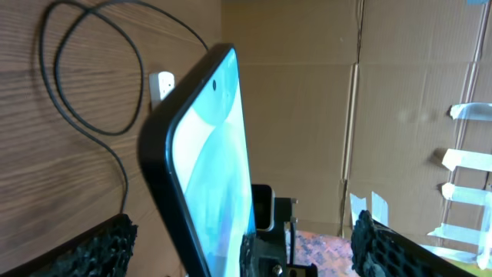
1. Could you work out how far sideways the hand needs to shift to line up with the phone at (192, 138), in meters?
left: 0.013
